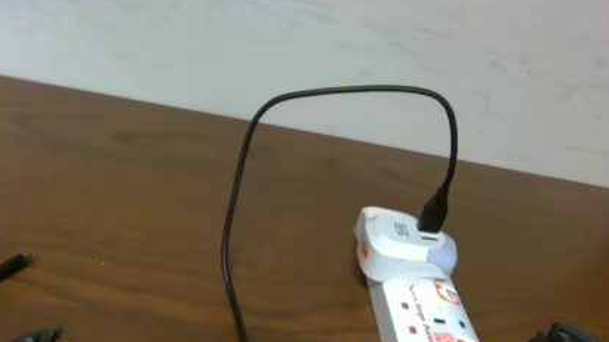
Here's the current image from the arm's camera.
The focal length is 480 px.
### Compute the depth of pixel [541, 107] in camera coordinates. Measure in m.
0.631

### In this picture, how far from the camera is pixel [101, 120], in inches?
21.0

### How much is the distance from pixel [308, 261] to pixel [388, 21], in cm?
31.4

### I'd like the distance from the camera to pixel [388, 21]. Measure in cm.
56.7

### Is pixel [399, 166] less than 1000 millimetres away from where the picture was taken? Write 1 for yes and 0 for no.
1

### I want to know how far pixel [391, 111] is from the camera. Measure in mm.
624

